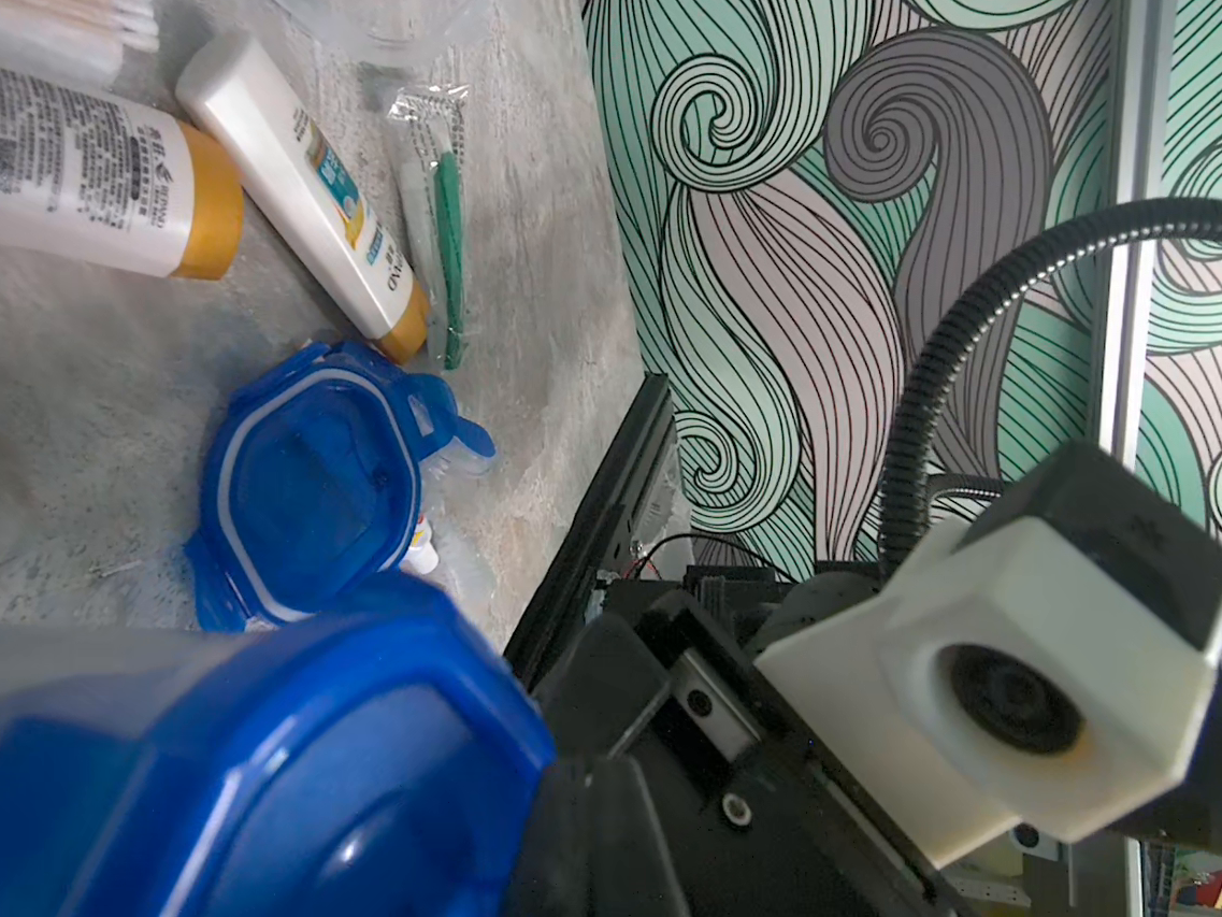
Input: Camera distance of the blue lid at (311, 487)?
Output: It's roughly 9.6 inches from the lens.
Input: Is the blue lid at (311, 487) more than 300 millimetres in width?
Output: no
